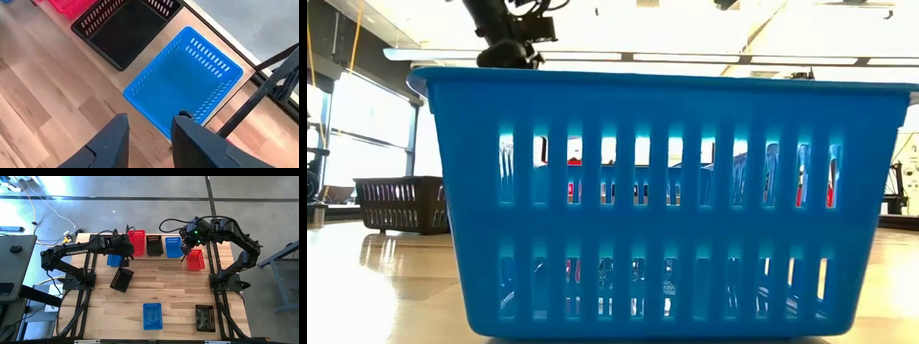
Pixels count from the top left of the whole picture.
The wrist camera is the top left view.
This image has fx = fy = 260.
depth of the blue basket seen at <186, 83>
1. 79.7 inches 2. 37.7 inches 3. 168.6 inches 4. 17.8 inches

4

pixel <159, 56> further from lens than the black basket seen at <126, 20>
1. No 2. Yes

1

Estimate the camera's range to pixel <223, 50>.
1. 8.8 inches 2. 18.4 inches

2

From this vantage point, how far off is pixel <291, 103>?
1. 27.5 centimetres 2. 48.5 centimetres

2

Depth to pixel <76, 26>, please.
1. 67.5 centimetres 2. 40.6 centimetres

2

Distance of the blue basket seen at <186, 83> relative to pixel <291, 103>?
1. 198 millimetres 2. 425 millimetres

1

